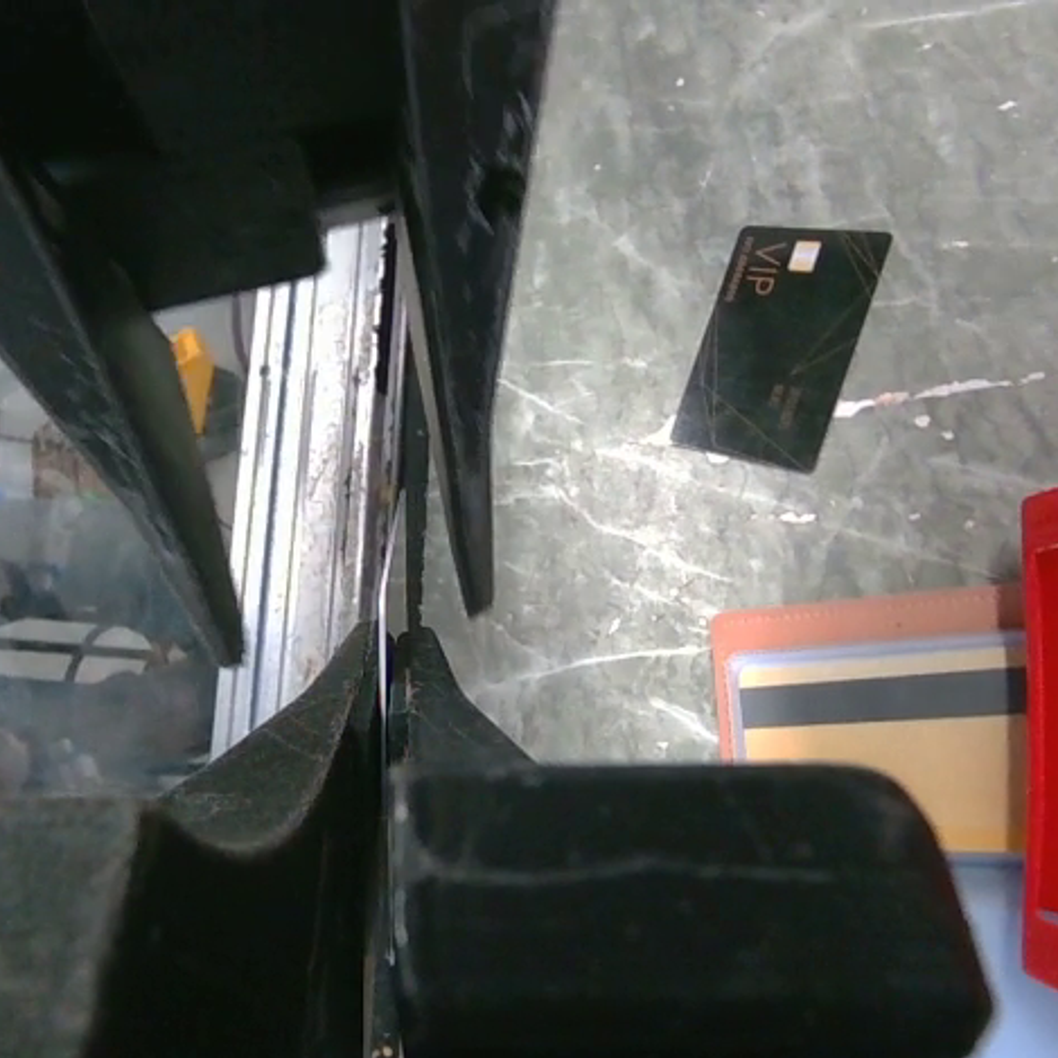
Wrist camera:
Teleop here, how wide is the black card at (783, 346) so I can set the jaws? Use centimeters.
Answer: ~5.2 cm.
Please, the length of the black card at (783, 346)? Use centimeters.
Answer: ~8.5 cm.
